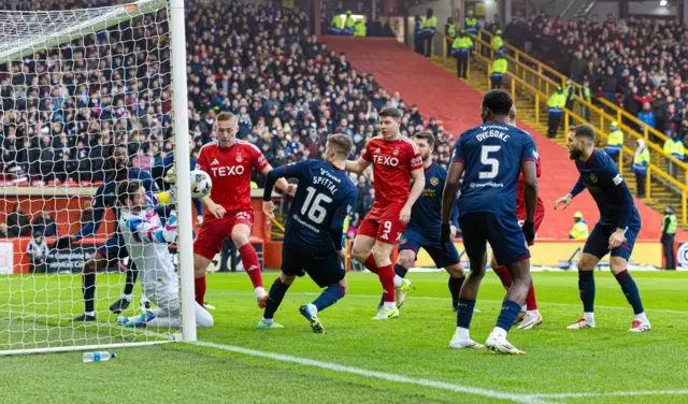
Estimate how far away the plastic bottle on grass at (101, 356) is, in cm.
1429.7
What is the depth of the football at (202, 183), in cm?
1854.7
